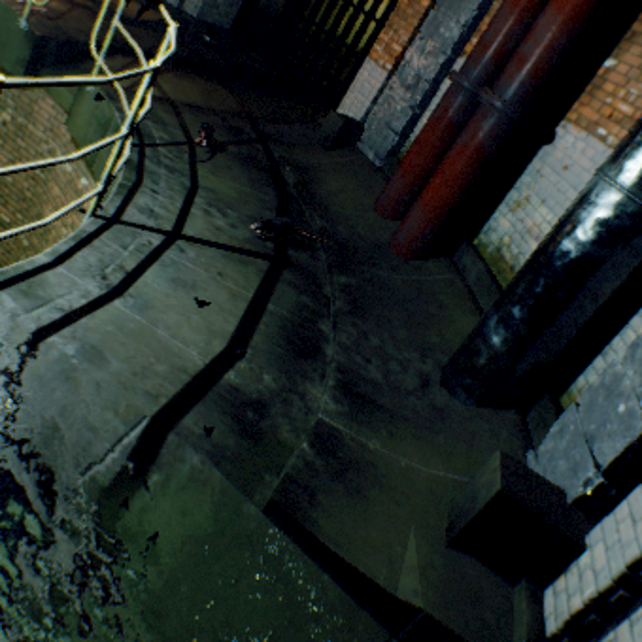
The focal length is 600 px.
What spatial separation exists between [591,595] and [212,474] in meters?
1.83

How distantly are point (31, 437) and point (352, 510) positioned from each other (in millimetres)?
1609

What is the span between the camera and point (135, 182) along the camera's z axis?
5.07m

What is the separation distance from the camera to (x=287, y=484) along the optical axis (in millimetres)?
3249

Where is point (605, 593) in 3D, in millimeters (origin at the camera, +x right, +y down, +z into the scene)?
(1240, 1157, 2796)

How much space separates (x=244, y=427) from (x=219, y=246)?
1916mm

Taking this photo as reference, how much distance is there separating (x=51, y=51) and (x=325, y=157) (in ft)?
11.8

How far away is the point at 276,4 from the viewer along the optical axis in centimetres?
1166

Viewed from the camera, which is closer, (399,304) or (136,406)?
(136,406)

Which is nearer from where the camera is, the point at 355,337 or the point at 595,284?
the point at 595,284

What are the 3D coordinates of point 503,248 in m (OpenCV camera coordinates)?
(1.78, -0.74, 5.80)

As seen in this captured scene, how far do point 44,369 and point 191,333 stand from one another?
0.98m

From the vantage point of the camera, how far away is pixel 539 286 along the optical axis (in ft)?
13.1

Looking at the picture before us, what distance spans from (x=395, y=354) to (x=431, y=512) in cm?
152

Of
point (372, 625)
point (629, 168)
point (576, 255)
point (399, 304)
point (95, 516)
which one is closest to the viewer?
point (95, 516)

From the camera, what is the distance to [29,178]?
25.7 ft

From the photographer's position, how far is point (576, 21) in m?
4.88

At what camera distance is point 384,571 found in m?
3.06

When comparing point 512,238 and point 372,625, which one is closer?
point 372,625

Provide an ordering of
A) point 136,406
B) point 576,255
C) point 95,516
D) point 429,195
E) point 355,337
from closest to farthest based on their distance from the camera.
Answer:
point 95,516, point 136,406, point 576,255, point 355,337, point 429,195

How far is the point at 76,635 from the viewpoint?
8.39ft

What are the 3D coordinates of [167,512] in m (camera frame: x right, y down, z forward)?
(-0.71, 0.86, 2.97)

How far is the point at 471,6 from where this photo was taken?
6641 millimetres
